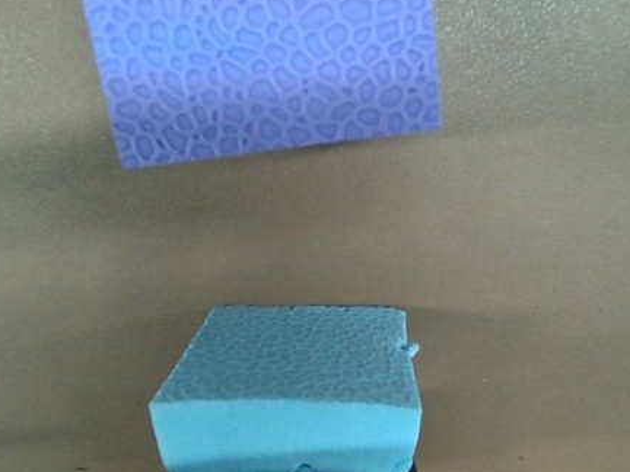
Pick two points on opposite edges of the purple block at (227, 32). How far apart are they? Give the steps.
Real size ≈ 8.2 cm
Endpoints: (92, 44), (433, 14)
Size in the image = √((433 - 92)² + (44 - 14)²) = 342 px
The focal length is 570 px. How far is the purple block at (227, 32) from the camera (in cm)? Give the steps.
Depth = focal length · real size / size in the image = 570 · 8.2 / 342 = 13.7 cm
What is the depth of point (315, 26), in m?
0.13
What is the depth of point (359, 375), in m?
0.13
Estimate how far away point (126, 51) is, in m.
0.14
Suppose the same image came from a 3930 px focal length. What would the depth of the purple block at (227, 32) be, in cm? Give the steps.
Depth = focal length · real size / size in the image = 3930 · 8.2 / 342 = 94.2 cm
